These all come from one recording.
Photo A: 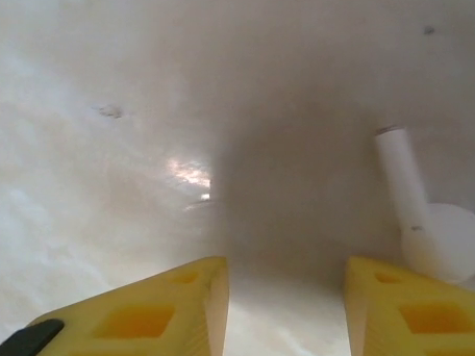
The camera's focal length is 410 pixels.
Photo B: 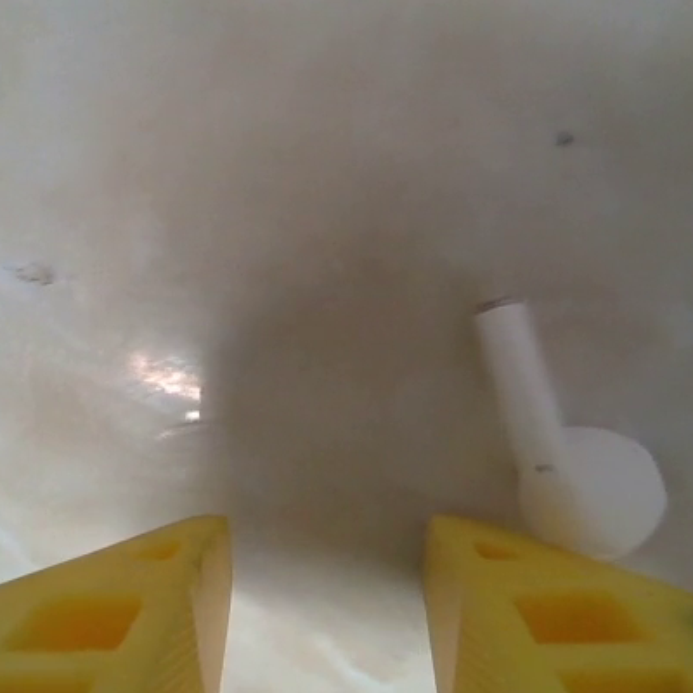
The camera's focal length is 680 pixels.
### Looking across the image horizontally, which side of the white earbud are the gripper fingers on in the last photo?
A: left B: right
A

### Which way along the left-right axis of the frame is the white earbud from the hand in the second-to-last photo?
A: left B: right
B

